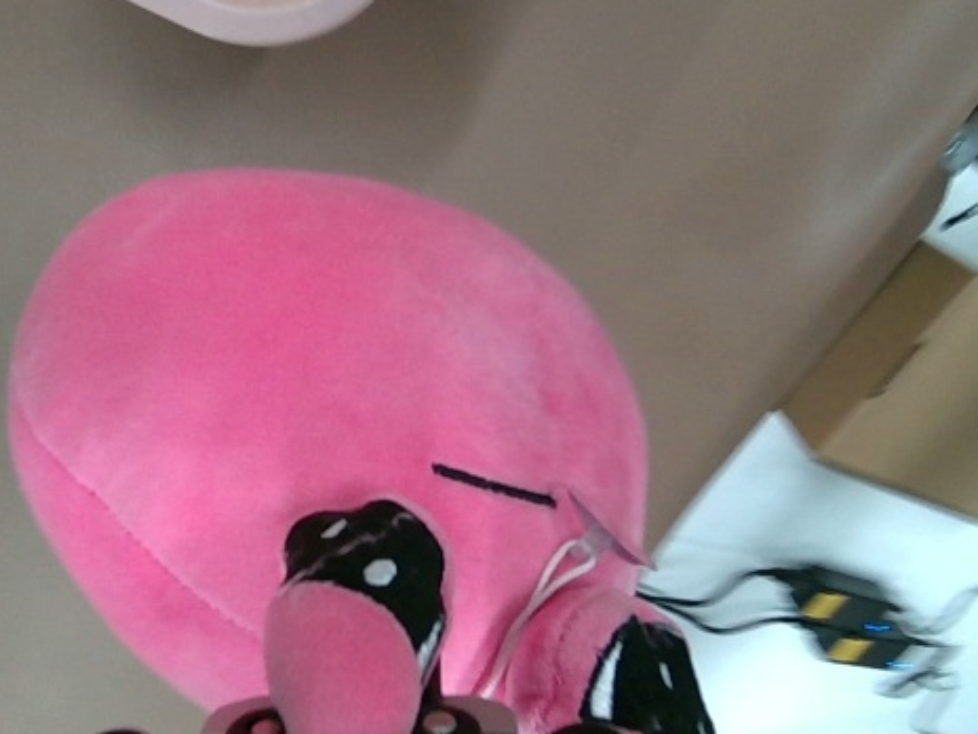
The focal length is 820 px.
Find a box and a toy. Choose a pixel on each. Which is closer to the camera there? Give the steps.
Box: at (953, 397), depth ≈ 57.2 cm
Toy: at (329, 439), depth ≈ 17.7 cm
Compare the depths: 17.7 < 57.2
Answer: toy
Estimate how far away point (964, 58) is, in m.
0.49
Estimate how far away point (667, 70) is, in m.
0.47
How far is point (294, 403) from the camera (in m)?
0.18
